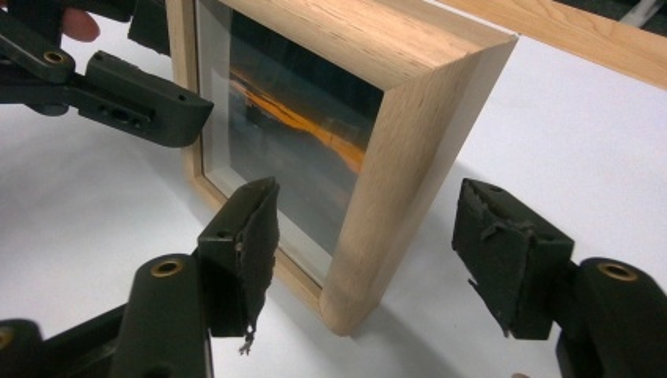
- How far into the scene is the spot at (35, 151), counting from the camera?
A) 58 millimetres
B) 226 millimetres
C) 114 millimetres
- B
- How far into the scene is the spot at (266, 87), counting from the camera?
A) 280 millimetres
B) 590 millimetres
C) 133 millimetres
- C
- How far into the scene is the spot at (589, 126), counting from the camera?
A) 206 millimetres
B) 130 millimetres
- A
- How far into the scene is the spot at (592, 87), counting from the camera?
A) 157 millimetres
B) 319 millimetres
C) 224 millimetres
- C
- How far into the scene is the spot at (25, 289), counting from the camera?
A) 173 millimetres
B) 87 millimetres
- A
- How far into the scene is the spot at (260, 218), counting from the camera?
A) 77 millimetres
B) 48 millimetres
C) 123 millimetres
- A
